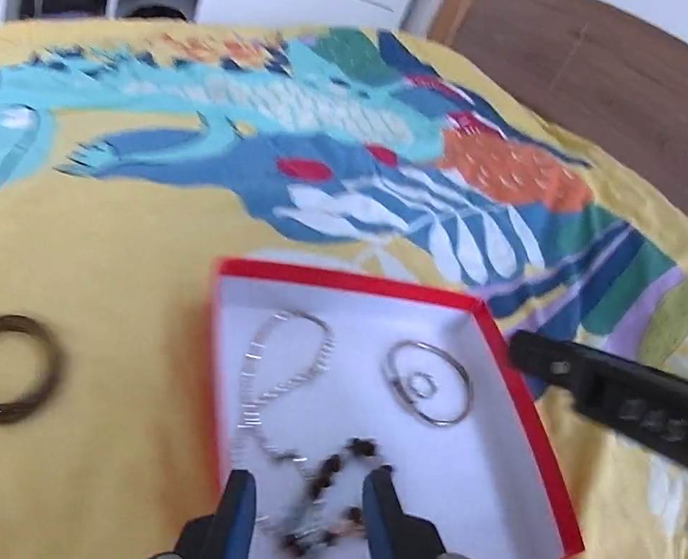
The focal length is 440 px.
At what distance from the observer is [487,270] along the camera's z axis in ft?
1.449

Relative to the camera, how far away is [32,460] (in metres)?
0.163

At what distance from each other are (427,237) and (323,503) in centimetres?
29.9

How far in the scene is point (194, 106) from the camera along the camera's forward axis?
0.514m

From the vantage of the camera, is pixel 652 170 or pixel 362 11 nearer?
pixel 652 170

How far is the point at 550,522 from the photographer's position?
22.0 centimetres

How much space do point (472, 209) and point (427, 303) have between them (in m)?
0.251

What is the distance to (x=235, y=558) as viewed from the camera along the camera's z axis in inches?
2.91

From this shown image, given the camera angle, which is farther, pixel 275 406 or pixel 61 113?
pixel 61 113

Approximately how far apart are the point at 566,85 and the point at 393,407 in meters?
1.037

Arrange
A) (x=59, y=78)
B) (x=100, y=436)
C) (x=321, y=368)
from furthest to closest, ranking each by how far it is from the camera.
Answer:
1. (x=59, y=78)
2. (x=321, y=368)
3. (x=100, y=436)

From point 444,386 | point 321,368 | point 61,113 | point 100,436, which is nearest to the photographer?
point 100,436

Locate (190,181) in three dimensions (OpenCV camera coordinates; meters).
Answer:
(-0.136, -0.093, 0.376)

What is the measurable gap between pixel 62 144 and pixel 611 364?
47.9 cm

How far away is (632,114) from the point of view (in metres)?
0.793

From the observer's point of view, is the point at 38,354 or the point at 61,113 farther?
the point at 61,113

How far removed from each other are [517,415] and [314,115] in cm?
48.9

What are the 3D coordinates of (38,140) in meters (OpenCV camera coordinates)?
(-0.314, -0.168, 0.369)

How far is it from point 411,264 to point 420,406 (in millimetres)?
148

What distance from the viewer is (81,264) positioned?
264 millimetres

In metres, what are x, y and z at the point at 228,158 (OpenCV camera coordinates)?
(-0.115, -0.128, 0.430)

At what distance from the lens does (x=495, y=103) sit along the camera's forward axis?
81.3 cm

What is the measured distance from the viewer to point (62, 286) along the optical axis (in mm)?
247
